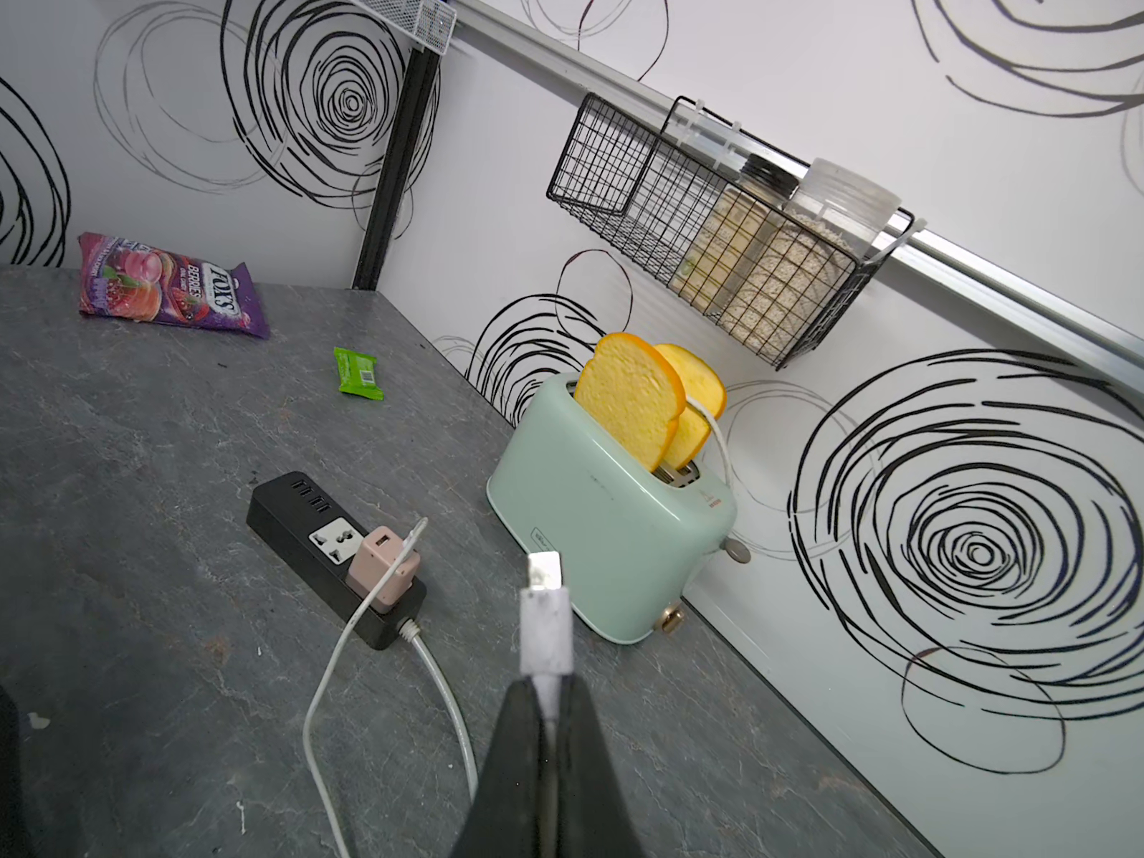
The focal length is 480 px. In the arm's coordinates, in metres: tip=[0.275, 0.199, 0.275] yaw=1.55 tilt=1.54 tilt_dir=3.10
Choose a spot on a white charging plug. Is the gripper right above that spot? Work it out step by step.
White charging plug: pixel (543, 611)
Where the gripper would land: (549, 702)
Offset right in the image ≈ -0.008 m
Offset up in the image ≈ 0.007 m
Image right, in the arm's axes = (cos(yaw), sin(yaw)) = (cos(1.55), sin(1.55)) = (0.021, 1.000)
Image up, in the arm's axes = (-sin(yaw), cos(yaw)) = (-1.000, 0.021)
Move = offset right * image right + offset up * image up = -0.008 * (0.021, 1.000) + 0.007 * (-1.000, 0.021) = (-0.007, -0.008) m
New position = tip + move = (0.275, 0.199) + (-0.007, -0.008) = (0.268, 0.191) m
Distance to move = sqrt((-0.007)^2 + (-0.008)^2) = 0.011 m
Lined up (within 0.02 m)? 0.011 < 0.02, so yes
